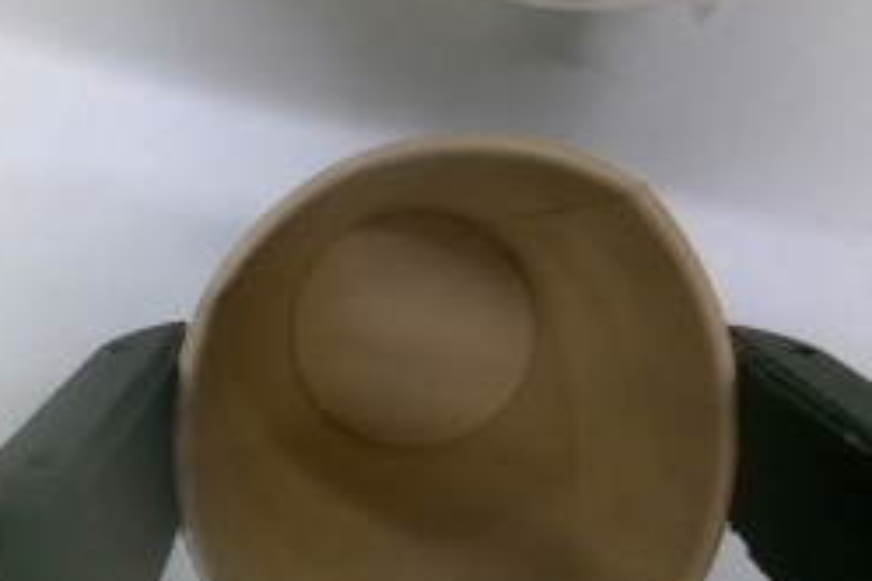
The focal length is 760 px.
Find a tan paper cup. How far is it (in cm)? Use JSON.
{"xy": [457, 428], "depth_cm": 16.8}
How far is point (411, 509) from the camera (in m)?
0.140
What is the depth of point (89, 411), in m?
0.075
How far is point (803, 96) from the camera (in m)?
0.204
